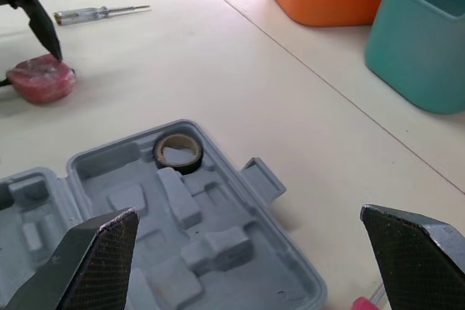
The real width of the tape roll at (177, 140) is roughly 4.5 cm.
